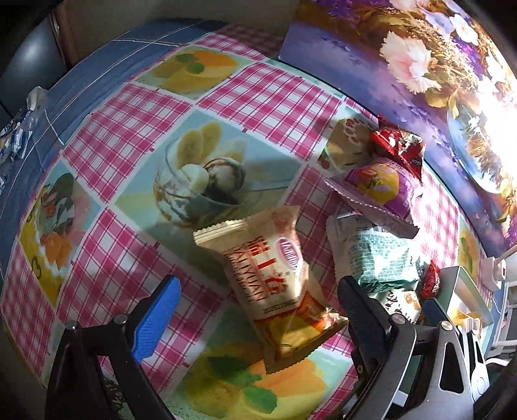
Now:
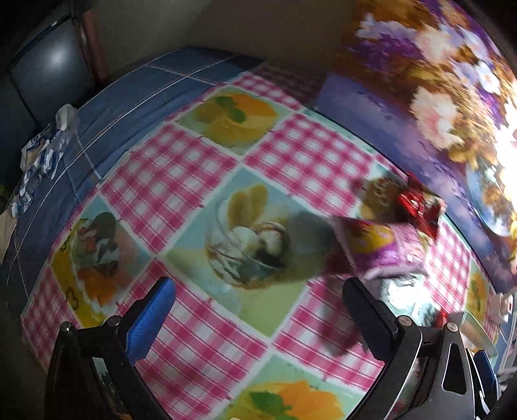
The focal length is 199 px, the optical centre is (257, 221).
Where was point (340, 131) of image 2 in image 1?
[304, 77]
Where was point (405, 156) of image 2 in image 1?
[377, 100]
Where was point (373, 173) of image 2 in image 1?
[341, 114]
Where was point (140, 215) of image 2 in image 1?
[95, 168]
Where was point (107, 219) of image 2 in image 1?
[66, 180]
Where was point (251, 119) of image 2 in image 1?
[210, 69]
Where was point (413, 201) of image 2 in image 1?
[389, 138]
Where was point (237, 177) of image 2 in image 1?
[189, 118]
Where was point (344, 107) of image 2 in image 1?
[308, 54]
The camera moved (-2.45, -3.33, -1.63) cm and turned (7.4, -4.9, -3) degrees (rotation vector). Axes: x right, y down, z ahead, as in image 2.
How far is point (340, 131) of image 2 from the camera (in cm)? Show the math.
Same point in image 1: (304, 77)
Lens distortion: too large to triangulate
Depth ≈ 23.6 cm
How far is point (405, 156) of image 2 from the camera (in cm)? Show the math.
Same point in image 1: (377, 100)
Lens distortion: too large to triangulate
Depth ≈ 20.5 cm
